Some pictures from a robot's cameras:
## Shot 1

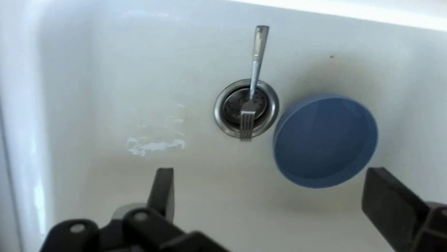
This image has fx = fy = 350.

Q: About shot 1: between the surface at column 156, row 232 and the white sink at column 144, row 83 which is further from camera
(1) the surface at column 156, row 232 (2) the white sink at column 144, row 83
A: (2)
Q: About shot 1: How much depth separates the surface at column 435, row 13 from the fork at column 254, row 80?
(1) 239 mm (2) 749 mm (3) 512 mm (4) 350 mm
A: (1)
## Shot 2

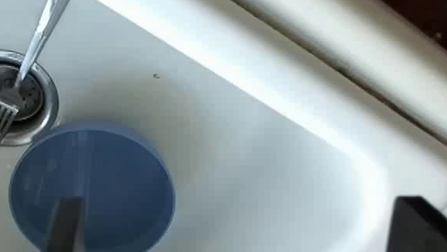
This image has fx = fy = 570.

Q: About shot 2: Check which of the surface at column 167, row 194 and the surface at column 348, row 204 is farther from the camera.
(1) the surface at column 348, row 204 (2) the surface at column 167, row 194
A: (2)
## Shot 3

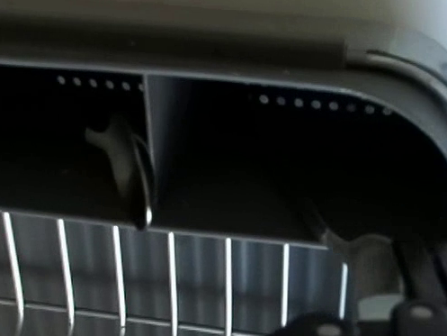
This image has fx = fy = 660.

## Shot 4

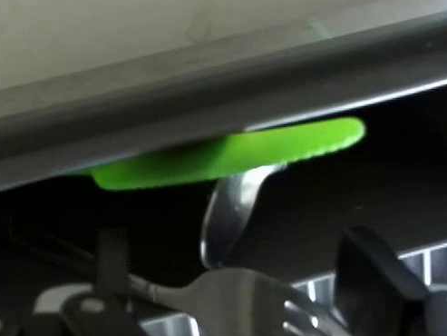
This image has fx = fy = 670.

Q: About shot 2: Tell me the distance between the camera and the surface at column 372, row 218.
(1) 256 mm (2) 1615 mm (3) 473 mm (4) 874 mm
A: (3)
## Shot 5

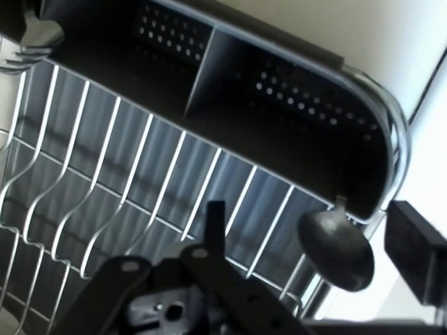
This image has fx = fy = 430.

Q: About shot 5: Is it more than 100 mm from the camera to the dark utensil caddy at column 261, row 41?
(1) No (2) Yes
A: (2)
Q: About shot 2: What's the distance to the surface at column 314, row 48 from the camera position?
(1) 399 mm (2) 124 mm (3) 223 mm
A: (1)
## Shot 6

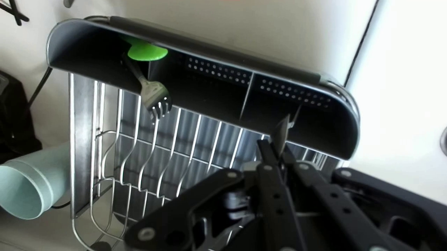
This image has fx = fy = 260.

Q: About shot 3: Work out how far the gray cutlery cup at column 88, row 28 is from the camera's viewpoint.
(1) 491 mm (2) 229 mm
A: (2)
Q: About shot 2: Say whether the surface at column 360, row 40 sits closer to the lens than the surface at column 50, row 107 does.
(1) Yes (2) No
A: (1)
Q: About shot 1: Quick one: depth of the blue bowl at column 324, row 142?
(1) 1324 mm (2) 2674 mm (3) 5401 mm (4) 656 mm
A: (4)
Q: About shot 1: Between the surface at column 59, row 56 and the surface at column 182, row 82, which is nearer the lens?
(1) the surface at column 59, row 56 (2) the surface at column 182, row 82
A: (1)
